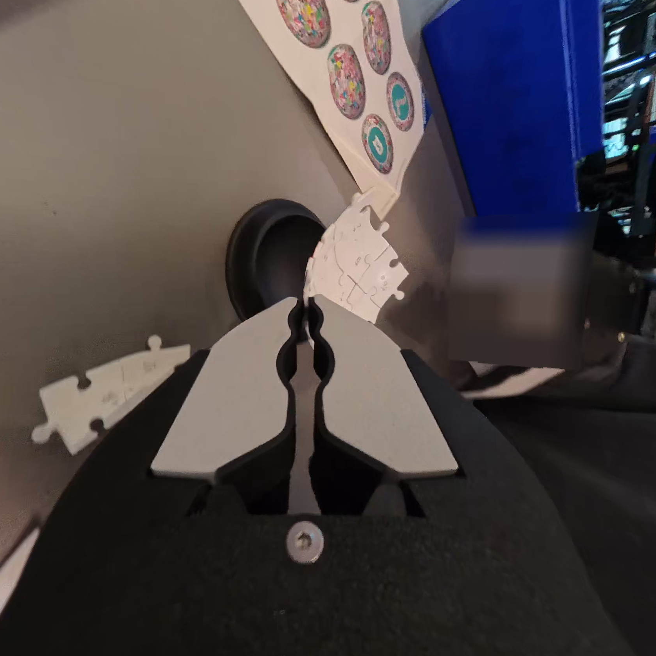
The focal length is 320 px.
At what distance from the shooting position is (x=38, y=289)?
0.371 ft

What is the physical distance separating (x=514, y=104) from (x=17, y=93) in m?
0.37

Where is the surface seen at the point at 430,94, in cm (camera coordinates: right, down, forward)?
(9.9, -23.3, 31.7)

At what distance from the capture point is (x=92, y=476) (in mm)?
59

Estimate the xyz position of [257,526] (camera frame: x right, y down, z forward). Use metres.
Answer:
(-0.012, 0.032, 0.051)

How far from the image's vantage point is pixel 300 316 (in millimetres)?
119

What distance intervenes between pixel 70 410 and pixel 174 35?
175 millimetres

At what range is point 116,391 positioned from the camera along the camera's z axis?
5.21 inches

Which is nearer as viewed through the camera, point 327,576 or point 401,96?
point 327,576

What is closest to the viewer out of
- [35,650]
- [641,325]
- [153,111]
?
[35,650]

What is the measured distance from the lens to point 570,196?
0.34 meters

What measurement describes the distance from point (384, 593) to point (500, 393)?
0.26 meters

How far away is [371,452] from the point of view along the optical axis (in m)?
0.07

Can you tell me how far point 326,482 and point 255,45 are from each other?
27.6 cm

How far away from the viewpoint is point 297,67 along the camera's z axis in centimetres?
19.4

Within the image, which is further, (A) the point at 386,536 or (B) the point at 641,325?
(B) the point at 641,325

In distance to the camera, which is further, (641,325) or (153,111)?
(641,325)

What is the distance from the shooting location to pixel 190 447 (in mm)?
66

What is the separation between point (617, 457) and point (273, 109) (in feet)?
1.49

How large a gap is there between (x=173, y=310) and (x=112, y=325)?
0.03 meters

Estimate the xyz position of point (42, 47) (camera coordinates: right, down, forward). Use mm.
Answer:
(-107, -104, 109)

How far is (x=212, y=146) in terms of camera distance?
159 mm

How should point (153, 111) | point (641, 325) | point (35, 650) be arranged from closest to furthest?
point (35, 650) < point (153, 111) < point (641, 325)
